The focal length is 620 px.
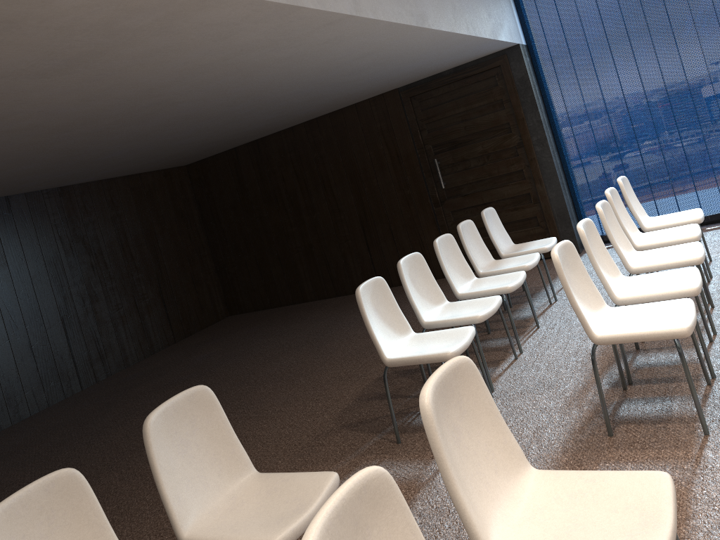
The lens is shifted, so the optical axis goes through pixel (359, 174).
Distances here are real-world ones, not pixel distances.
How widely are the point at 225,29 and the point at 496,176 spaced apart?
4.76 metres

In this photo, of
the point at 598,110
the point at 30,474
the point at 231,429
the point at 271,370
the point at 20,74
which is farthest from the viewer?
the point at 598,110

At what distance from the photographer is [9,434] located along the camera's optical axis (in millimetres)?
6261

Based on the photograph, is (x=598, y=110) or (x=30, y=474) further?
(x=598, y=110)

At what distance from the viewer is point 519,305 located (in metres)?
5.58

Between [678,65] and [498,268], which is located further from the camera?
[678,65]

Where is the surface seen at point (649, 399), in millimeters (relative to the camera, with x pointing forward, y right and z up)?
(3187, 1496, -1160)

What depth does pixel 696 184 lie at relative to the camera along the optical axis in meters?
6.44

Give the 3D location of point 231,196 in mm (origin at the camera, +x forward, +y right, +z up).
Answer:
(9287, -1934, -327)

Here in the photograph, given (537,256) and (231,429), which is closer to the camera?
(231,429)

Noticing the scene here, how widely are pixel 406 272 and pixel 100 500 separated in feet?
8.02

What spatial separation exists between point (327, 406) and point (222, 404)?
4.05ft

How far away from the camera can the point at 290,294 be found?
9.00 metres

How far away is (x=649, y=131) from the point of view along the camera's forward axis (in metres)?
6.61

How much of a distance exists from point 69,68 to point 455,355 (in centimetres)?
252

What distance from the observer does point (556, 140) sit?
7069 mm

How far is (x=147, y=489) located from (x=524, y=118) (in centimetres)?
518

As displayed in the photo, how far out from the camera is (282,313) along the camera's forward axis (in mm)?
8539

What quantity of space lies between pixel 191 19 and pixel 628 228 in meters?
3.62

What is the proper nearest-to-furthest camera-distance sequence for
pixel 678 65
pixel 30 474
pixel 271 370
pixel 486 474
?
pixel 486 474, pixel 30 474, pixel 271 370, pixel 678 65

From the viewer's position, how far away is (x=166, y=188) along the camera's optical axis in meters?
9.23

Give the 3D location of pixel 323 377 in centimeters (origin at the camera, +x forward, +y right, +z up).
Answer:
(513, -31, -169)

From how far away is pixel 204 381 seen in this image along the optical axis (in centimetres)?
613
